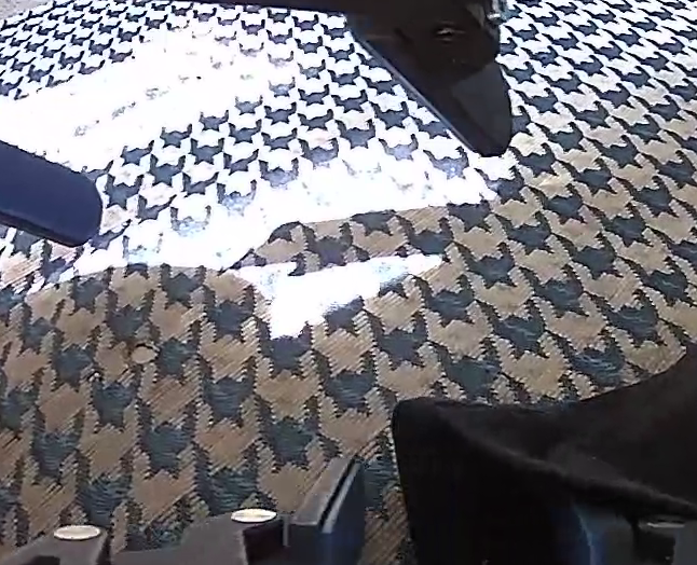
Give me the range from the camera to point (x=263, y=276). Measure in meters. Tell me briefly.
Looking through the camera, point (x=263, y=276) is about 0.259 meters away.
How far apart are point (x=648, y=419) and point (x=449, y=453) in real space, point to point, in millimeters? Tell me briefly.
The segment joining point (x=648, y=419) and point (x=449, y=453) has a length of 41 millimeters.
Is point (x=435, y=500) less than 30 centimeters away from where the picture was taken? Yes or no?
yes
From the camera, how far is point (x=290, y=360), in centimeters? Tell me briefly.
From the viewpoint of this photo, point (x=290, y=360) is 22.4 centimeters away.
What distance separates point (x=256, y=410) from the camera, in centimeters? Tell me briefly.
From the viewpoint of this photo, point (x=256, y=410) is 20.9 centimeters away.
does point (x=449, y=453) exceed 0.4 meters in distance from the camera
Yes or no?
no
